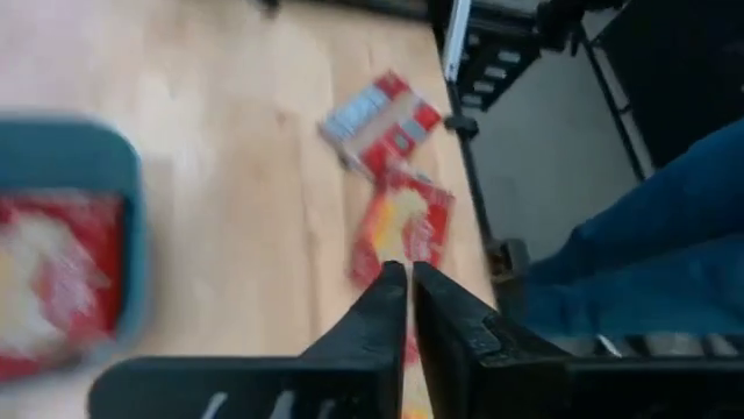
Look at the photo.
quick check: the red snack packet seen at x=61, y=231 left or right of the tool tip
Answer: left
quick check: the popcorn bag seen at x=376, y=128 left or right of the tool tip
Answer: left
What distance along the pointing axis separates the jaws from the popcorn bag seen at x=376, y=128?
Answer: 411 millimetres
The red snack packet seen at x=61, y=231: how far in front of the fingers, along the direction the hand points?
Answer: 190 millimetres
